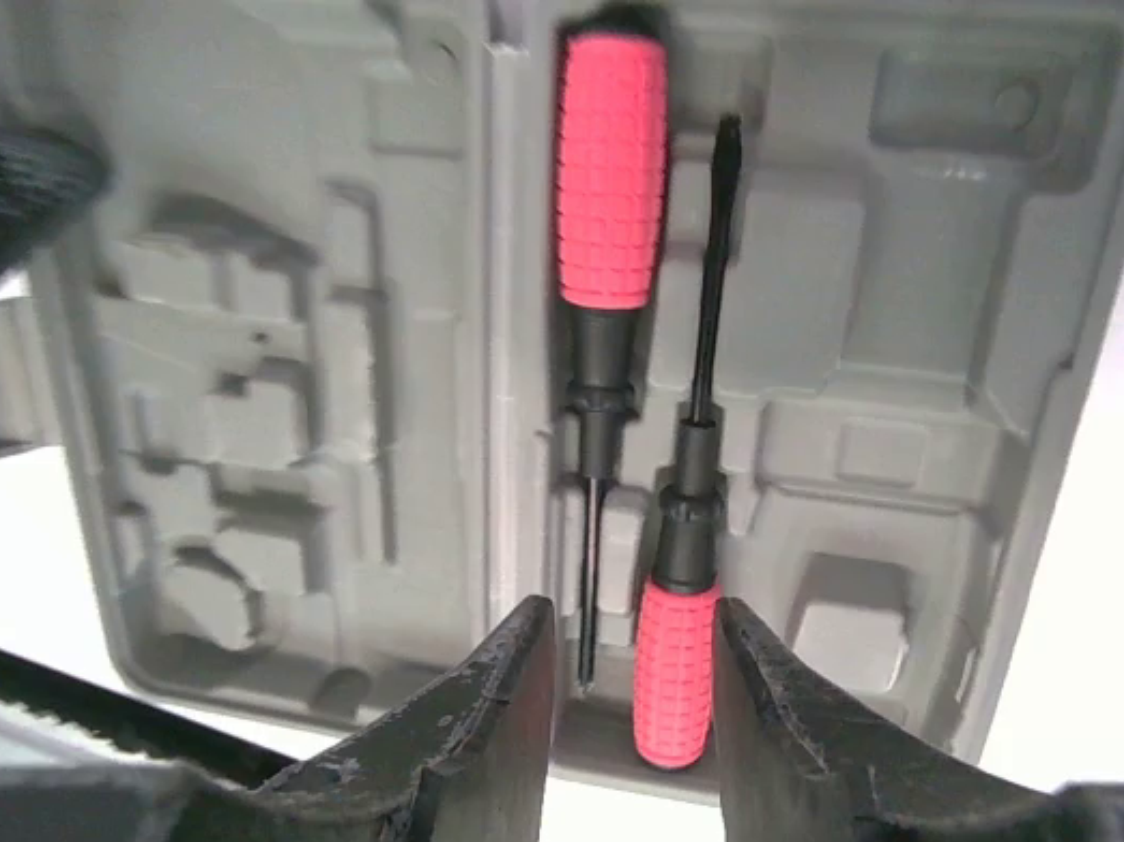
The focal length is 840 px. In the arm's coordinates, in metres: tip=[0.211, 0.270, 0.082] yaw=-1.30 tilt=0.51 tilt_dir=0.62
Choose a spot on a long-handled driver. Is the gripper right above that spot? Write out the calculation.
Long-handled driver: pixel (609, 162)
Spot straight below the gripper: (676, 487)
Offset right in the picture ≈ -0.014 m
Offset up in the picture ≈ 0.072 m
Picture right, in the arm's axes = (cos(yaw), sin(yaw)) = (cos(-1.30), sin(-1.30)) = (0.267, -0.964)
Picture up, in the arm's axes = (-sin(yaw), cos(yaw)) = (0.964, 0.267)
Move = offset right × picture right + offset up × picture up = -0.014 × (0.267, -0.964) + 0.072 × (0.964, 0.267) = (0.066, 0.033) m
Target = tip + move = (0.211, 0.270) + (0.066, 0.033) = (0.277, 0.303) m
Length of the move = √(0.066² + 0.033²) = 0.074 m
Lined up (within 0.02 m)? 0.074 ≥ 0.02, so no
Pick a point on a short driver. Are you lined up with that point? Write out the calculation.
Short driver: pixel (675, 669)
Spot straight below the gripper: (676, 487)
Offset right in the picture ≈ 0.001 m
Offset up in the picture ≈ -0.049 m
Picture right, in the arm's axes = (cos(yaw), sin(yaw)) = (cos(-1.30), sin(-1.30)) = (0.267, -0.964)
Picture up, in the arm's axes = (-sin(yaw), cos(yaw)) = (0.964, 0.267)
Move = offset right × picture right + offset up × picture up = 0.001 × (0.267, -0.964) + (-0.049) × (0.964, 0.267) = (-0.047, -0.014) m
Target = tip + move = (0.211, 0.270) + (-0.047, -0.014) = (0.164, 0.256) m
Length of the move = √((-0.047)² + (-0.014)²) = 0.049 m
Lined up (within 0.02 m)? 0.049 ≥ 0.02, so no
